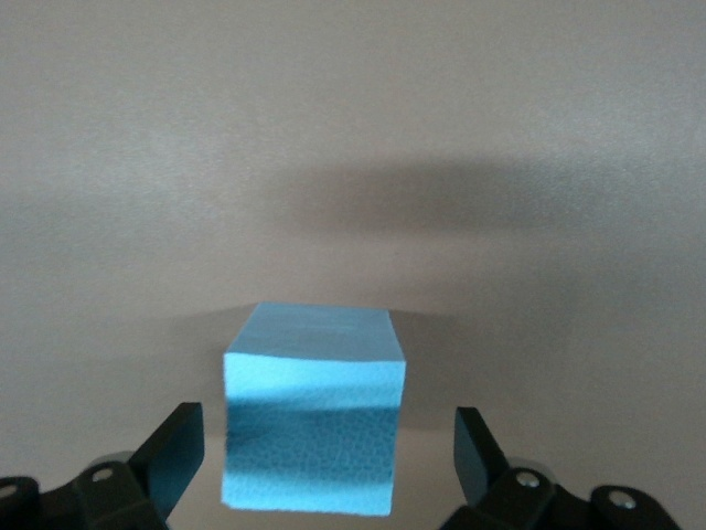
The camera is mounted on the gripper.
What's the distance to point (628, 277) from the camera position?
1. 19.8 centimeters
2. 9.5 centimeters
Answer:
1
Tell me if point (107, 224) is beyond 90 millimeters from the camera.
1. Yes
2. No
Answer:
1
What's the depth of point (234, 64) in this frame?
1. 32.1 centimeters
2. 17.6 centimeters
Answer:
2
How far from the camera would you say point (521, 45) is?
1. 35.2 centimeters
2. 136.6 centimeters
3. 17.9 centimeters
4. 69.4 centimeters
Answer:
3
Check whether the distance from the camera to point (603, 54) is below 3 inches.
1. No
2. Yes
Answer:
1
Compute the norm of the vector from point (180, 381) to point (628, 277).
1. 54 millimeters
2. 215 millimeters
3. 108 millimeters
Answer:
2
